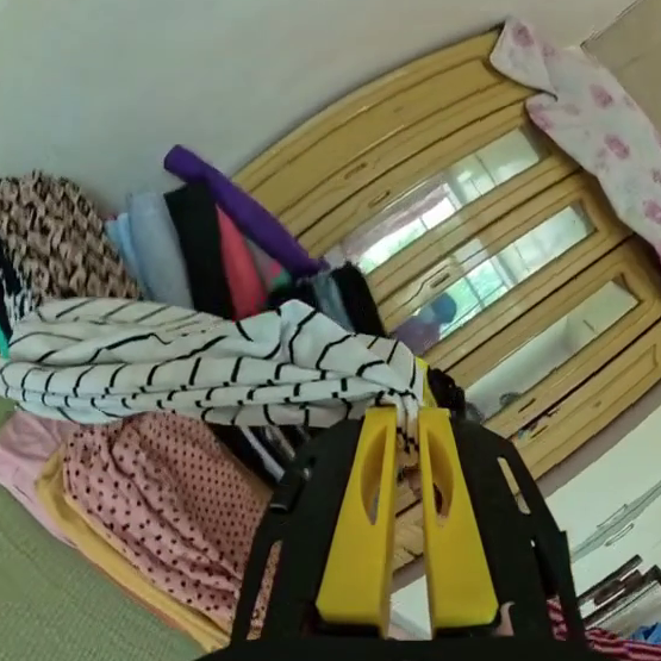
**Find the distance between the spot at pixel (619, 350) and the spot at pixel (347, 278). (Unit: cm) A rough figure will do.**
111 centimetres

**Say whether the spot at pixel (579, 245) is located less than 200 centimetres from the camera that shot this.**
Yes

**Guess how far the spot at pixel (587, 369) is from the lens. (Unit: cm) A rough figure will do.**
100 centimetres

